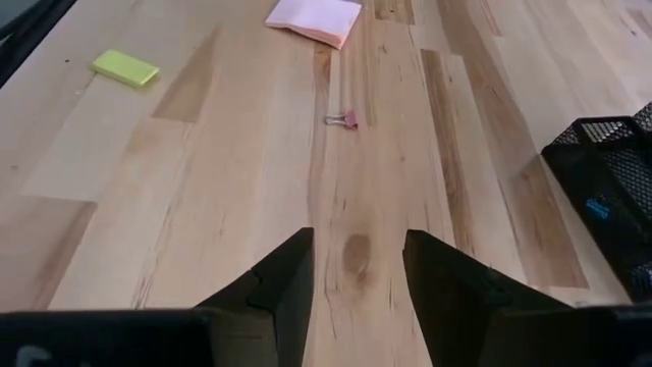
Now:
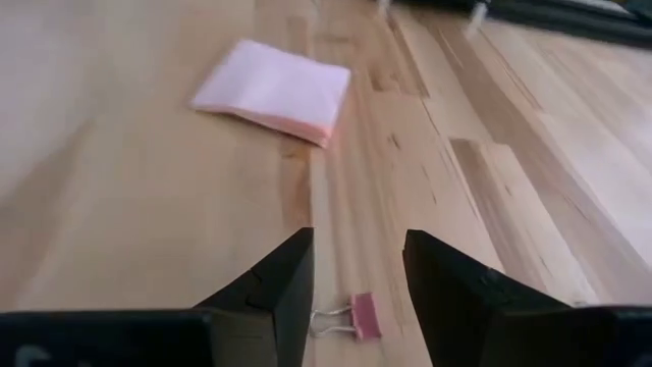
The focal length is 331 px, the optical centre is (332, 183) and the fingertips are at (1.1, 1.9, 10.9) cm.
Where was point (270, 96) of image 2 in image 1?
[310, 18]
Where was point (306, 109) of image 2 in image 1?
[331, 26]
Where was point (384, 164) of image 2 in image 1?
[374, 61]
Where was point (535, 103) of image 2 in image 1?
[495, 30]
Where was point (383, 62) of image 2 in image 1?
[387, 0]
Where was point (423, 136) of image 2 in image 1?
[403, 47]
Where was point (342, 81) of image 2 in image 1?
[356, 10]
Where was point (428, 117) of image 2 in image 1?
[410, 37]
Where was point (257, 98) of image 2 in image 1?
[302, 19]
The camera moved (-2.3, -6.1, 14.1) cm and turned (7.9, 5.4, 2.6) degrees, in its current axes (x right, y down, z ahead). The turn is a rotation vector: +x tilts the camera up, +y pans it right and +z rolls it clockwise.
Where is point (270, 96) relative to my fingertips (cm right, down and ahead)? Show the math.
Same point in image 1: (310, 18)
Lens distortion: small, but there's too little parallax to triangulate reliably
Estimated depth ≈ 18.5 cm
Right of the camera = (x − centre x) × depth ÷ focal length = (270 − 332) × 18.5 ÷ 331 = -3.5 cm
Down from the camera = (y − centre y) × depth ÷ focal length = (96 − 183) × 18.5 ÷ 331 = -4.9 cm
Offset = (right, down, depth) − fingertips = (-3.5, -4.9, 18.5) − (1.1, 1.9, 10.9) = (-4.6, -6.8, 7.6) cm
If I closed now, would that point be between the fingertips? no
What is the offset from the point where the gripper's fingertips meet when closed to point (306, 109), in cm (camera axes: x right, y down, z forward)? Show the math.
Same point in image 1: (331, 26)
Lens distortion: small
Corrected for the turn = (331, 26) rotated by (-7.9, -5.4, -2.6) degrees = (295, 79)
Disparity in y = 79 − 109 = -30 px
Pixels from centre = 79 − 183 = -104 px
Depth = (focal length × move down − pixels from centre × move ahead) ÷ disparity = (331 × (-6.1) − (-104) × 14.1) ÷ (-30) = (-2019.1 − (-1466.4)) ÷ (-30) = -552.7 ÷ (-30) = 18.4 cm
Right of the camera = (x − centre x) × depth ÷ focal length = (306 − 332) × 18.4 ÷ 331 = -1.4 cm
Down from the camera = (y − centre y) × depth ÷ focal length = (109 − 183) × 18.4 ÷ 331 = -4.1 cm
Offset = (right, down, depth) − fingertips = (-1.4, -4.1, 18.4) − (1.1, 1.9, 10.9) = (-2.5, -6.0, 7.5) cm
If I closed now, would that point be between the fingertips? no
